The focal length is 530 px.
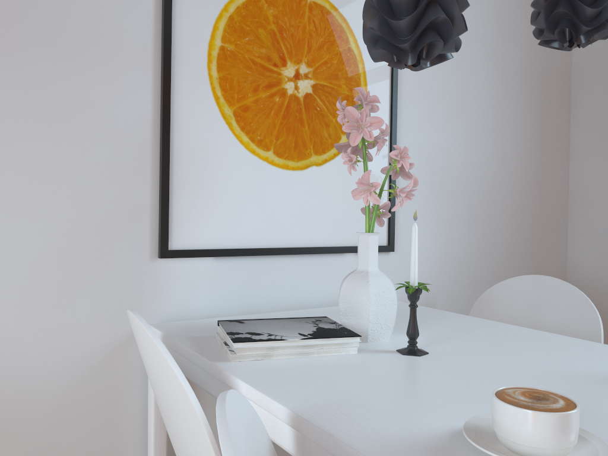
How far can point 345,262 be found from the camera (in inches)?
65.7

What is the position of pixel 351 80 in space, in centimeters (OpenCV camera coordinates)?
(20, -45, 165)

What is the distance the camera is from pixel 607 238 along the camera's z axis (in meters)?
2.18

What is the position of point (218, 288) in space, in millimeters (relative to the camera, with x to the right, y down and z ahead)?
(-191, 182, 1438)

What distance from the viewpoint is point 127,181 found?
130 cm

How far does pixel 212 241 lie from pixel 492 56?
1.36 m

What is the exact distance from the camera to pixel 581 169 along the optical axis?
7.47 ft

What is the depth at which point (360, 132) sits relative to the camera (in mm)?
1195

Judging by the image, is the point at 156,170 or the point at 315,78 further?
the point at 315,78

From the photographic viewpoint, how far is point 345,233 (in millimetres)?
1654

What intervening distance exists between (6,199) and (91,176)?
0.19 metres

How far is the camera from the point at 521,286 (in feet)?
5.66

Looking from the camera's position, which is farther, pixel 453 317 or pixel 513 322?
pixel 513 322

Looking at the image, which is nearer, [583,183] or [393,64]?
[393,64]

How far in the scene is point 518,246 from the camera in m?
2.14

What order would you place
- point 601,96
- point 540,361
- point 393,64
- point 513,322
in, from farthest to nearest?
point 601,96, point 513,322, point 540,361, point 393,64

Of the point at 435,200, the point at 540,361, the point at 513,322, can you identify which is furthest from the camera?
the point at 435,200

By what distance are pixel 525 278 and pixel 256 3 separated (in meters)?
1.20

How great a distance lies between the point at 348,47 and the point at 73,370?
1.20 meters

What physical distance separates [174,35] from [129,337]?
2.54ft

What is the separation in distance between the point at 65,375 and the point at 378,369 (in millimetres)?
747

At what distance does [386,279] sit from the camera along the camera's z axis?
1176 millimetres

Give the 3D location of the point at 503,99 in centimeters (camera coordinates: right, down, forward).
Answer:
(84, -48, 207)
